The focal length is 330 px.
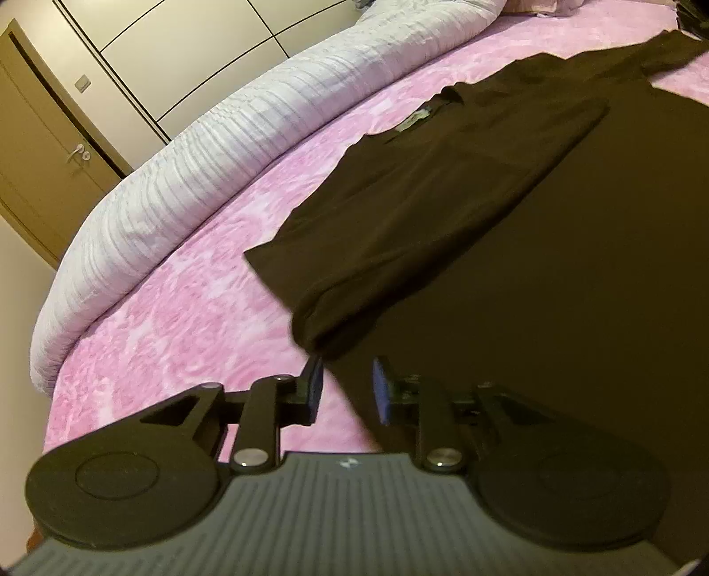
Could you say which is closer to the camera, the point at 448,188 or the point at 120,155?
the point at 448,188

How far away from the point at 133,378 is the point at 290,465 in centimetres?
45.5

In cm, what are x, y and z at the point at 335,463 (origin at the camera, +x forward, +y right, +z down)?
(6.4, -0.3, 3.8)

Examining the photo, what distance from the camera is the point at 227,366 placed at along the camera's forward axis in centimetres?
30.7

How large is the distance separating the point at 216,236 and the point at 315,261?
0.29 metres

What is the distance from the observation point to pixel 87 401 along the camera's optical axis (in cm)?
42.8

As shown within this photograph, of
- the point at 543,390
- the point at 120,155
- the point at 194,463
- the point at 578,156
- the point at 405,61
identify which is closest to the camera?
the point at 194,463

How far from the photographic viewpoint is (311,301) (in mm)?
266

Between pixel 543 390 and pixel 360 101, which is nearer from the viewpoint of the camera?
pixel 543 390

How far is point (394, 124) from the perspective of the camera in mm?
457

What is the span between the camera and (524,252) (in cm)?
21.6

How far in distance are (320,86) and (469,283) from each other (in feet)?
1.67

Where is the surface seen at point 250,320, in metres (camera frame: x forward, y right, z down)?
(0.334, -0.105, 0.037)

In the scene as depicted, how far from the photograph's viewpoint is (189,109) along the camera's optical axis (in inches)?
63.07

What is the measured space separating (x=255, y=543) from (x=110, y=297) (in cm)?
72.2

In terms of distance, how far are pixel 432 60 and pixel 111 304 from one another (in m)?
0.88

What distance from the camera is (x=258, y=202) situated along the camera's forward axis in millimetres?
511

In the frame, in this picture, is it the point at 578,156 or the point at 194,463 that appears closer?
the point at 194,463

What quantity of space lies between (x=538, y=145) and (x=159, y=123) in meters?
2.03

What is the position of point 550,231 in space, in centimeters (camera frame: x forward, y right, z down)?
(21.4, 14.9, -4.0)

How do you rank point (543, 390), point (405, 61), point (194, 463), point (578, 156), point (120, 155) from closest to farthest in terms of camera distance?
point (194, 463), point (543, 390), point (578, 156), point (405, 61), point (120, 155)

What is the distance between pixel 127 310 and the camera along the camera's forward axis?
21.69 inches

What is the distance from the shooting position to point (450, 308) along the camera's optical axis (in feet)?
0.73
